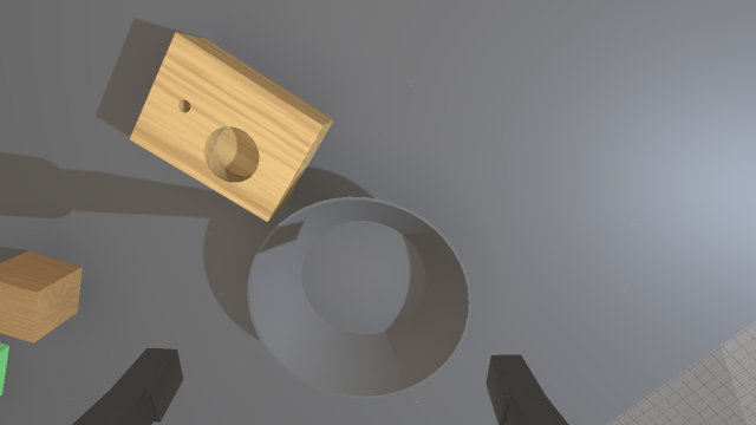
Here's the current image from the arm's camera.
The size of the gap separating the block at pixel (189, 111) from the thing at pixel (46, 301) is 107 mm.
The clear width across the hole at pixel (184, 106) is 6 mm.
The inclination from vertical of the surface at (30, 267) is 0°.
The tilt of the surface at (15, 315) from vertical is 90°.
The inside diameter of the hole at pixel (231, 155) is 27 mm.
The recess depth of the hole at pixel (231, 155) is 14 mm.
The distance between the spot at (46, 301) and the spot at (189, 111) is 148 mm.
